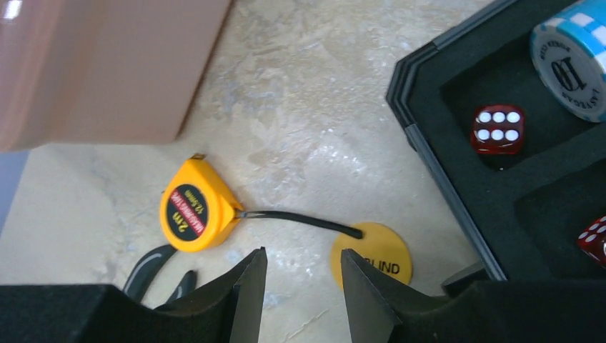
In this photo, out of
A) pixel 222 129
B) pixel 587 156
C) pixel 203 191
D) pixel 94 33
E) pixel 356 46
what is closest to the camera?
pixel 587 156

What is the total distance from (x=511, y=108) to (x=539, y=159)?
0.86 inches

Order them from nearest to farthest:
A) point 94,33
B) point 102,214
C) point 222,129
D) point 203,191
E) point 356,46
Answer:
point 94,33
point 356,46
point 203,191
point 222,129
point 102,214

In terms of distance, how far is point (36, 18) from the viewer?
129mm

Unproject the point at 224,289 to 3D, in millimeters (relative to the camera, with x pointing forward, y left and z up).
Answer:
(87, 24, -32)

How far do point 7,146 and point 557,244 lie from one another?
0.805 ft

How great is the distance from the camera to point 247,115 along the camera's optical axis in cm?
22.3

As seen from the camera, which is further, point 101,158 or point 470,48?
point 101,158

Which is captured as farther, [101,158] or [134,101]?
[101,158]

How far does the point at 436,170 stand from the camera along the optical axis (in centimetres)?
12.2

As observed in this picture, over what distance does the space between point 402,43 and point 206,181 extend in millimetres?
152

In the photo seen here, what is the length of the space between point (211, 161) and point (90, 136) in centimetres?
7.8

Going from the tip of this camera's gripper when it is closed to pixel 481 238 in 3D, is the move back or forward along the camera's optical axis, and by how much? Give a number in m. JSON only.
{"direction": "back", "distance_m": 0.031}

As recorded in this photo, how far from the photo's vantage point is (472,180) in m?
0.12

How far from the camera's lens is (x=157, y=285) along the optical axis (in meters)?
0.26

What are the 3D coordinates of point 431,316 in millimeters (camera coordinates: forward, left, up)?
(44, -17, -20)

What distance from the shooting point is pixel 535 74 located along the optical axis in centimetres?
12.7

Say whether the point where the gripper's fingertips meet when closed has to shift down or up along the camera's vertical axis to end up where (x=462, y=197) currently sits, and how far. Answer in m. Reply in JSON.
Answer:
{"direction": "up", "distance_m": 0.027}

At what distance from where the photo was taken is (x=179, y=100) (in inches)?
8.86

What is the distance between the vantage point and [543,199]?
12.3 cm

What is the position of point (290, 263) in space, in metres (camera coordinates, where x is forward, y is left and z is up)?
(0.205, 0.012, -0.058)

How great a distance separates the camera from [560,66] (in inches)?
4.21

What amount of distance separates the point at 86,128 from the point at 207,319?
0.17m

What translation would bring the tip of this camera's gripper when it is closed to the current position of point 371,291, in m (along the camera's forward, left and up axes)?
(-0.062, -0.020, 0.004)

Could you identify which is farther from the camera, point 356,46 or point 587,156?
point 356,46

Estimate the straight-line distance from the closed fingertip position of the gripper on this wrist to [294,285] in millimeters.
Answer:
68

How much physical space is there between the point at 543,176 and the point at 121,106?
21.5 cm
